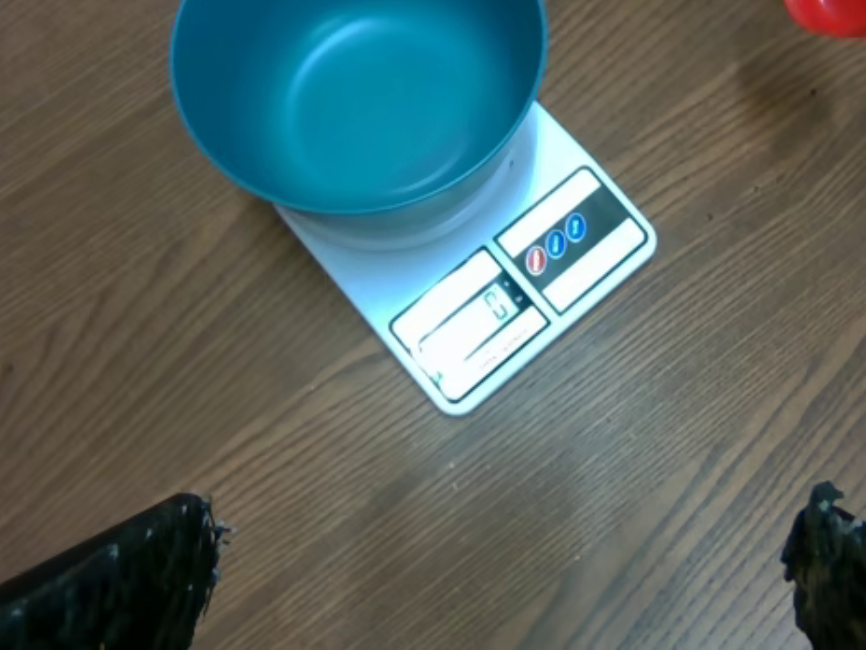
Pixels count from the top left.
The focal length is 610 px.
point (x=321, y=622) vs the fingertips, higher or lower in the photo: Lower
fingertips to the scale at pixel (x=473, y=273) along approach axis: 23.4 centimetres
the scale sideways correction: Left: 2.0 centimetres
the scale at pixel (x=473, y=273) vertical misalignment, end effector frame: Down: 5.2 centimetres
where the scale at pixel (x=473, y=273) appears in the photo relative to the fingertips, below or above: Above
